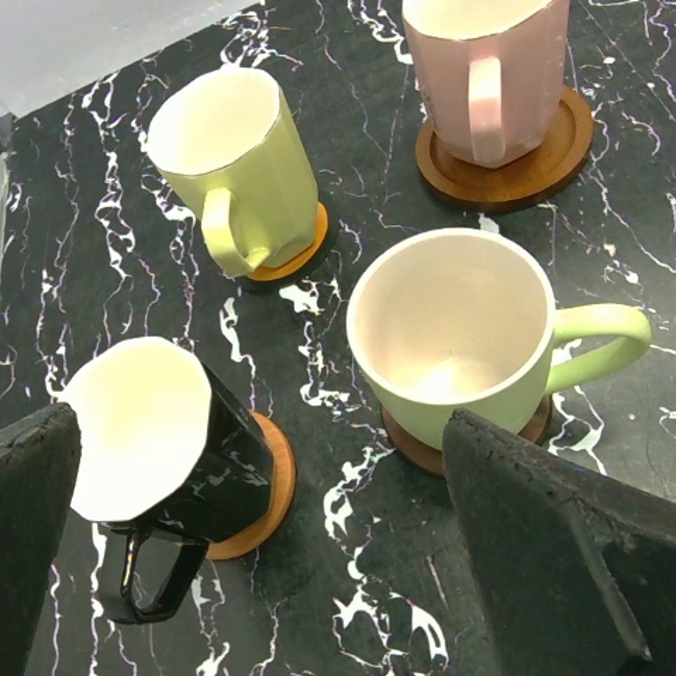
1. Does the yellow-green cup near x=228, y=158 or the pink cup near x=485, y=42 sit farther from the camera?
The yellow-green cup.
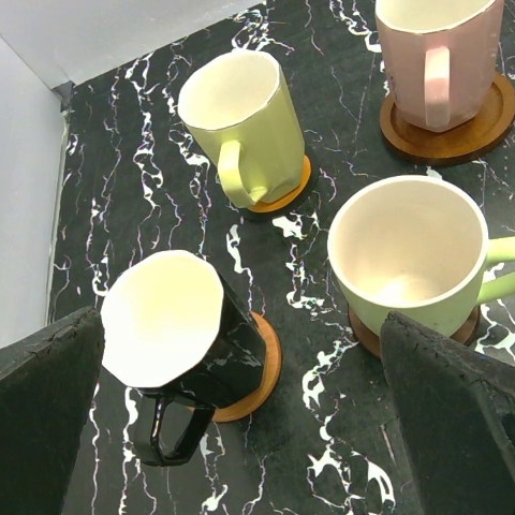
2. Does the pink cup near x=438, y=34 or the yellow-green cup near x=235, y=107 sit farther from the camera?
The yellow-green cup.
